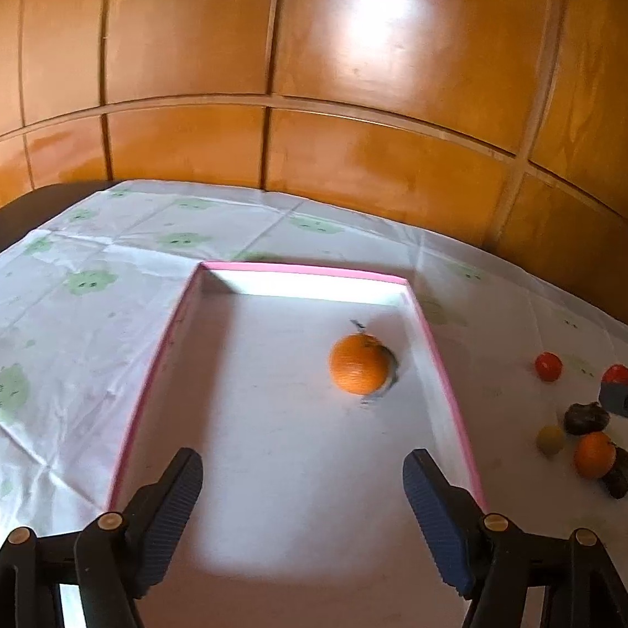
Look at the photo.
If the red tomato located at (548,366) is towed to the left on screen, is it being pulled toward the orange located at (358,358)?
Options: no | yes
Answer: yes
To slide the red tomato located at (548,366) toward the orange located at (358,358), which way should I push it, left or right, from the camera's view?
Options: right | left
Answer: left
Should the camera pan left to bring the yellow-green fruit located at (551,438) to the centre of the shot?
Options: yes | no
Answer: no
